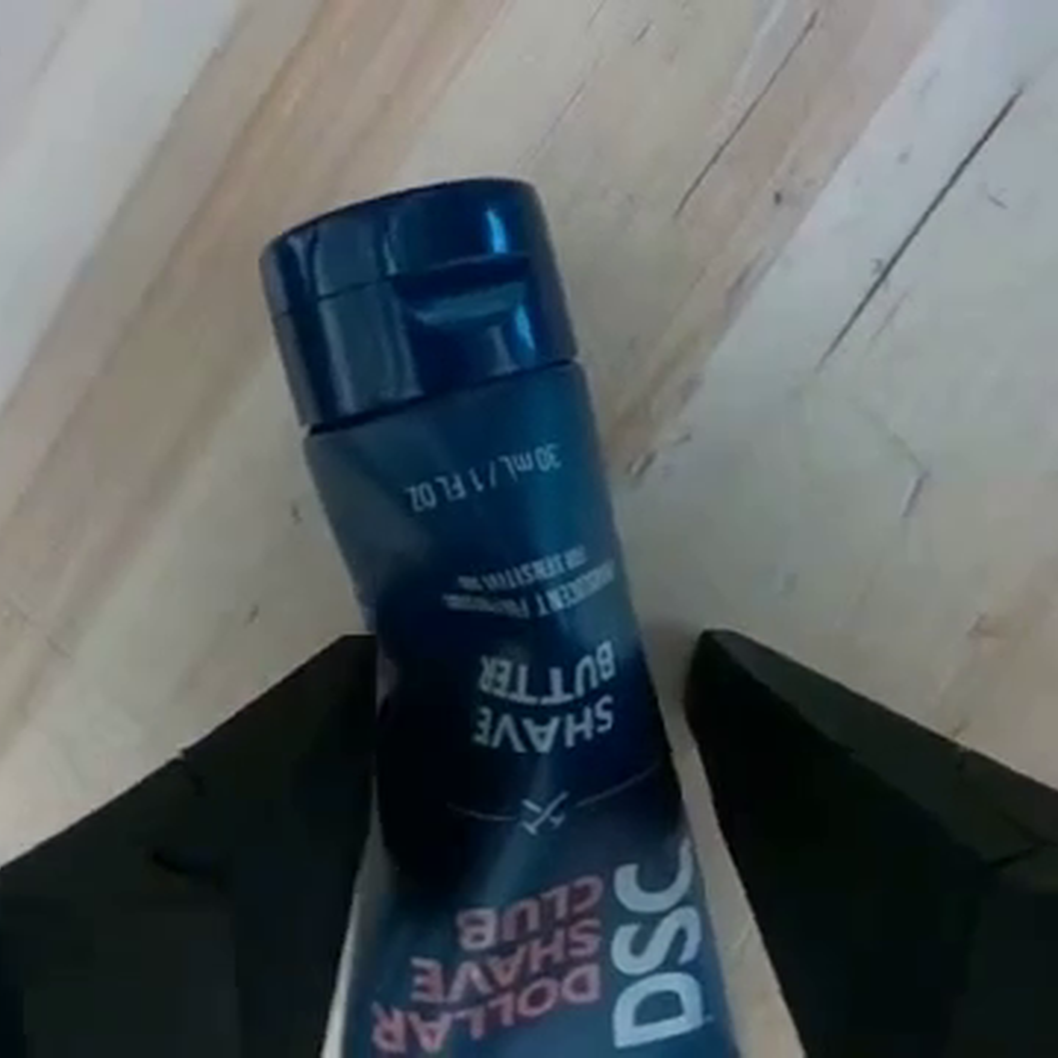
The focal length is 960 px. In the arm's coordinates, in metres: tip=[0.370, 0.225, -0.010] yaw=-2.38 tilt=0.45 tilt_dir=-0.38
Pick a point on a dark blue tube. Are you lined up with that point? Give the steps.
Dark blue tube: pixel (477, 648)
Where the gripper would land: (559, 688)
Error right in the image ≈ -0.005 m
Error up in the image ≈ 0.006 m
Image right, in the arm's axes = (cos(yaw), sin(yaw)) = (cos(-2.38), sin(-2.38)) = (-0.724, -0.690)
Image up, in the arm's axes = (-sin(yaw), cos(yaw)) = (0.690, -0.724)
Move = error right × image right + error up × image up = -0.005 × (-0.724, -0.690) + 0.006 × (0.690, -0.724) = (0.008, -0.001) m
New position = tip + move = (0.370, 0.225) + (0.008, -0.001) = (0.378, 0.224) m
Distance to move = √(0.008² + (-0.001)²) = 0.008 m
Lined up (within 0.02 m)? 0.008 < 0.02, so yes
